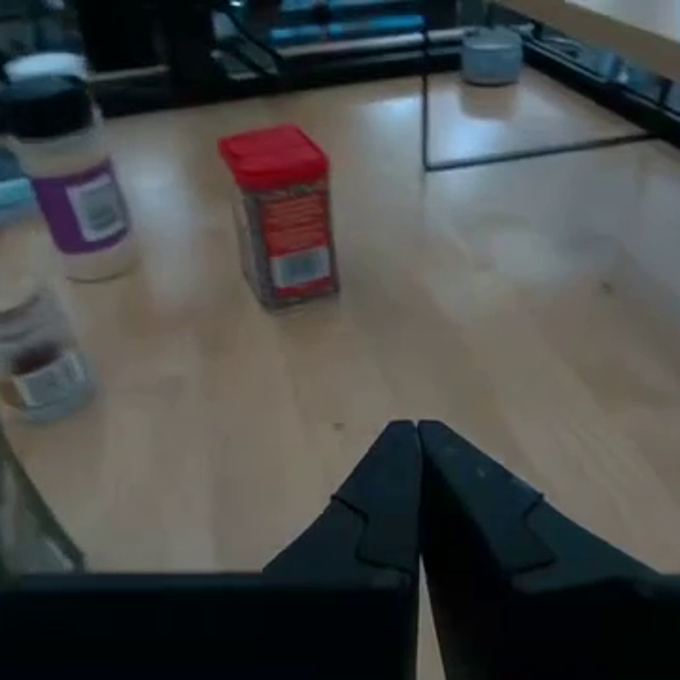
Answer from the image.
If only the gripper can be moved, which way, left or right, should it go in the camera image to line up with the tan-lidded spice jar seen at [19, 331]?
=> left
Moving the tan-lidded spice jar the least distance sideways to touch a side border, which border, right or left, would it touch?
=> left
